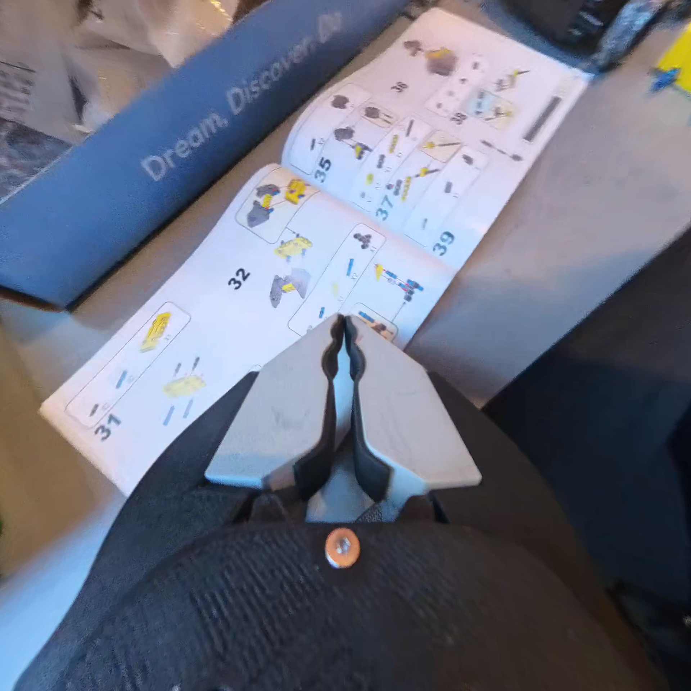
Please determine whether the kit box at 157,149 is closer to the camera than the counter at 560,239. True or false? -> true
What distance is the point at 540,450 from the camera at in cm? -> 21.2 centimetres
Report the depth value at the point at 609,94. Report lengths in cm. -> 19.2 centimetres
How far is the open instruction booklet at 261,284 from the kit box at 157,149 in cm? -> 7.9 centimetres
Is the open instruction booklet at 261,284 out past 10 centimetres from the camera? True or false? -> true
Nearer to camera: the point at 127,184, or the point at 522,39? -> the point at 127,184
